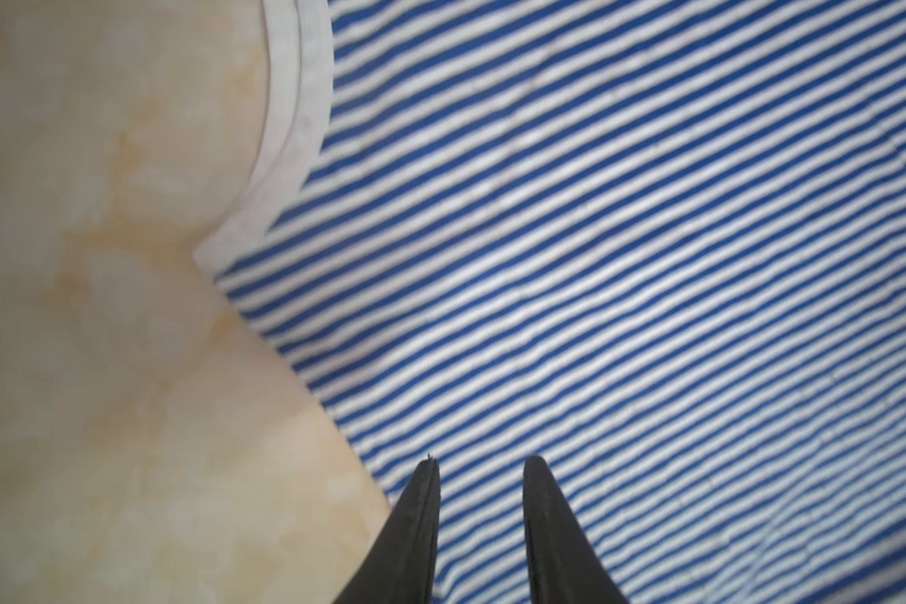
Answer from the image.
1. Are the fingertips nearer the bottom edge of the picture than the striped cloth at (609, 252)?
Yes.
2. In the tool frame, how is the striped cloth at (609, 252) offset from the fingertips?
Right: 2.6 inches; up: 1.2 inches; forward: 3.6 inches.
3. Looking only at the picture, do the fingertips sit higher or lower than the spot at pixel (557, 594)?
Higher.
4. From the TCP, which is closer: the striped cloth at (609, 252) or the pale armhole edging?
The striped cloth.
